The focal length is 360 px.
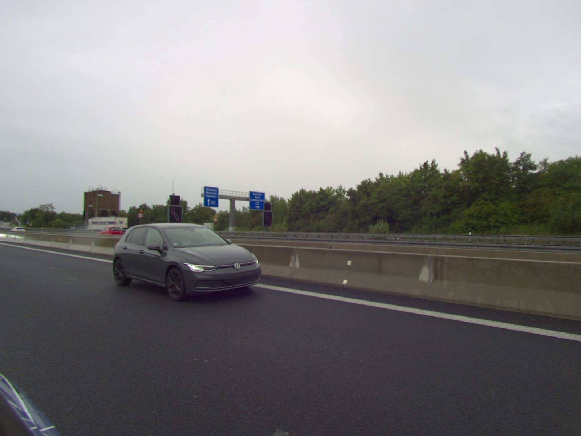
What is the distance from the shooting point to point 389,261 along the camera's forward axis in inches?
289

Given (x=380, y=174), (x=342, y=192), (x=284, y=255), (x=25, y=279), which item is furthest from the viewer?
(x=342, y=192)

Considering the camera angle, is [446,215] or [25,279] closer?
[25,279]

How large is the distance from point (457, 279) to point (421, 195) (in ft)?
177

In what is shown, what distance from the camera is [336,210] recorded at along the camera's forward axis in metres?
77.1

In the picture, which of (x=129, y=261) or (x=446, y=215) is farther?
(x=446, y=215)

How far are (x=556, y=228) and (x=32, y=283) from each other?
4865cm

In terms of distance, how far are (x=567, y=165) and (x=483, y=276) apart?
4815 cm

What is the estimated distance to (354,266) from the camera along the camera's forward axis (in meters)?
7.87

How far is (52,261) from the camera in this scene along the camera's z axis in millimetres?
15763

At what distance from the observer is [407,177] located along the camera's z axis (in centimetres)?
5886

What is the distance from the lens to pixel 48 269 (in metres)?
12.8

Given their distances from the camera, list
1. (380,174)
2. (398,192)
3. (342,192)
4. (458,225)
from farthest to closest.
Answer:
(342,192) > (380,174) > (398,192) > (458,225)

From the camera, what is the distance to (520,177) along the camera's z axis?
4587cm

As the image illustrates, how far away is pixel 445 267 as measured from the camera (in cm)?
657

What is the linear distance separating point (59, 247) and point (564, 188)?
177 ft

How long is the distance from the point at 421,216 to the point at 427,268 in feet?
170

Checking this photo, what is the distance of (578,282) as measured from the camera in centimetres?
518

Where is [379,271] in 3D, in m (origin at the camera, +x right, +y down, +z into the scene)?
(1.86, 1.09, 7.50)

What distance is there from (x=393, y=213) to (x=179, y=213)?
33522 millimetres

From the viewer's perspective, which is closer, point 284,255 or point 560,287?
point 560,287

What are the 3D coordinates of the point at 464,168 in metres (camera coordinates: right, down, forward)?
(26.38, -7.32, 53.77)

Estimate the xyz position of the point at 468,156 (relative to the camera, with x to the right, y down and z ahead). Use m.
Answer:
(25.83, -8.58, 51.27)
